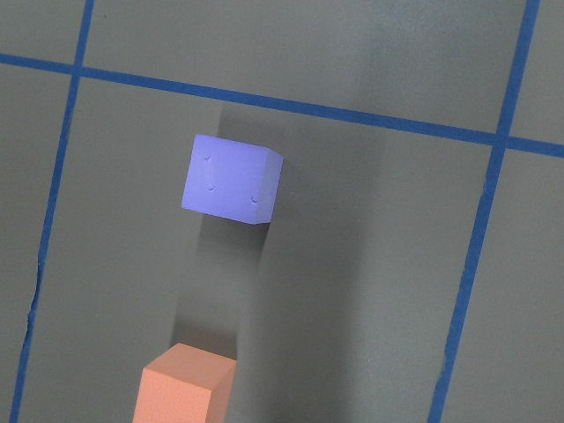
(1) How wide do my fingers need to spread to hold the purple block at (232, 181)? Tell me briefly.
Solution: About 7.7 centimeters across.
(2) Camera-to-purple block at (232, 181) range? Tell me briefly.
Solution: Maybe 31.5 centimeters.
